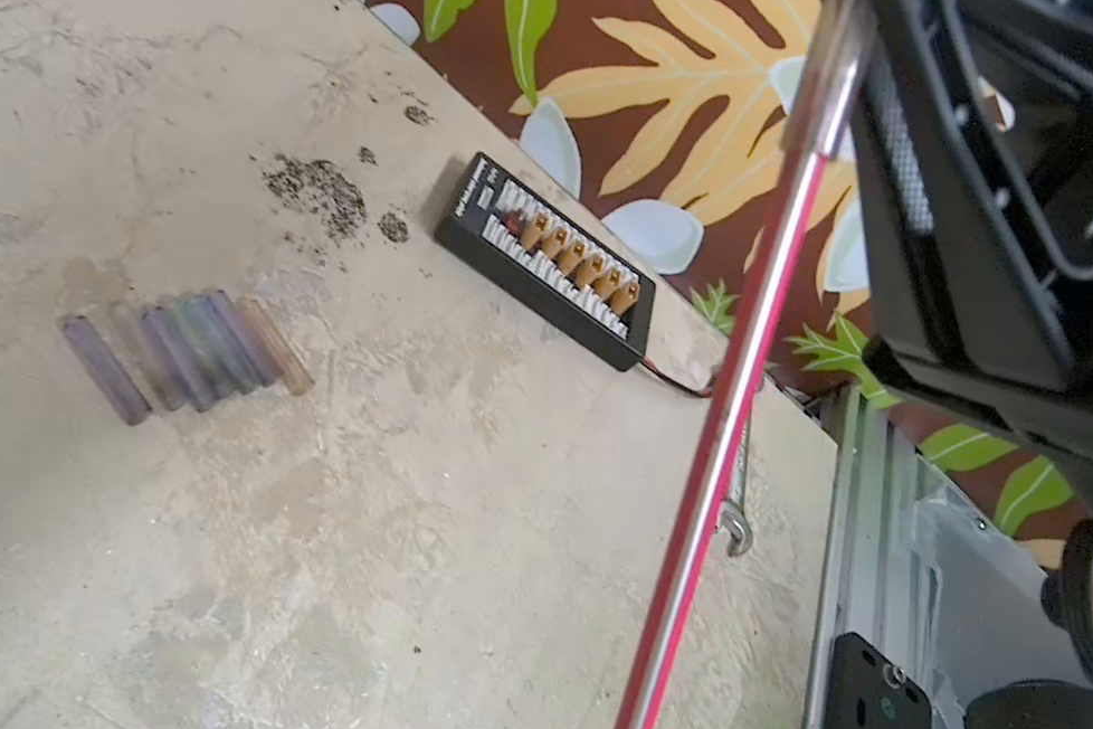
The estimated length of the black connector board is 14.2 centimeters.
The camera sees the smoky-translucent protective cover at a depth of 13.4 centimeters.
